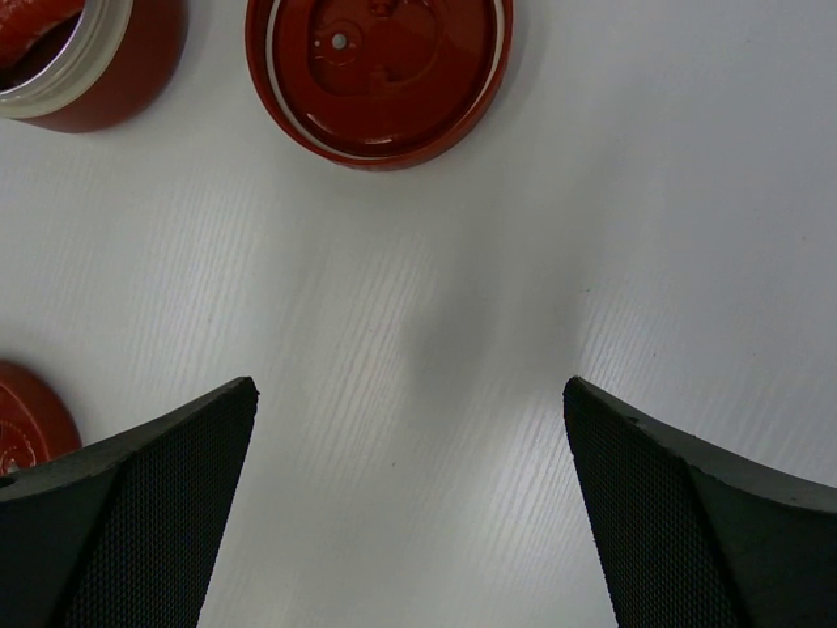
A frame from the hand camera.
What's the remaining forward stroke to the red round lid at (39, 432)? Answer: Around 43 mm to go.
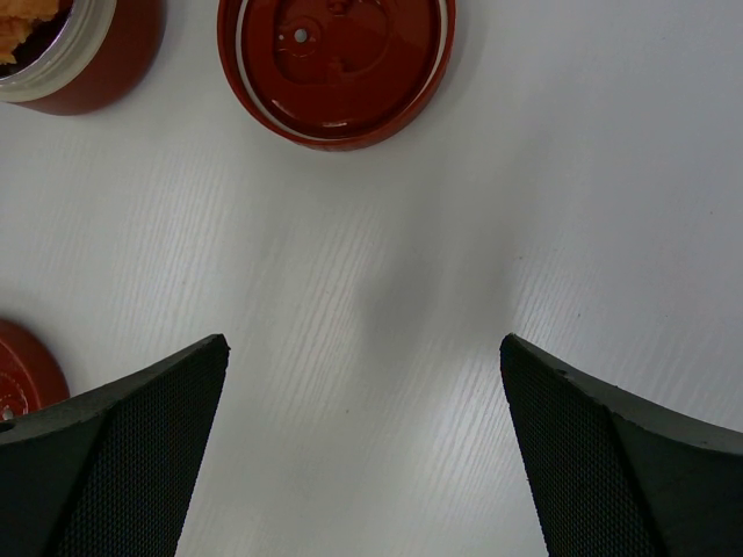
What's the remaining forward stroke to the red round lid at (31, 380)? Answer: Around 44 mm to go.
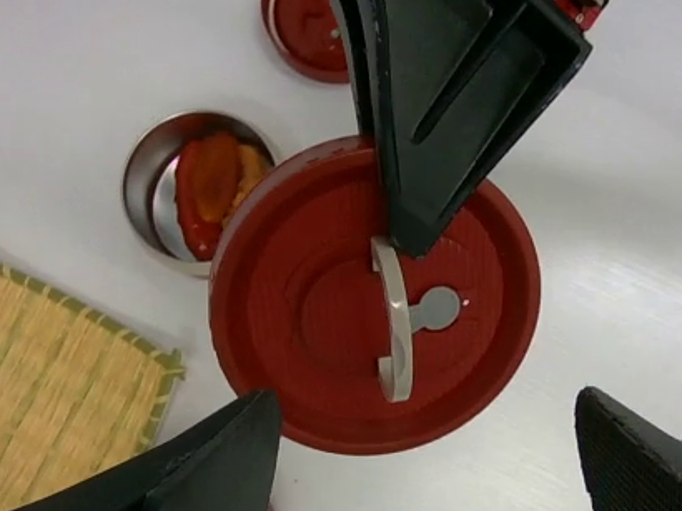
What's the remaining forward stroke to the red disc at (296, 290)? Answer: Around 65 mm to go.
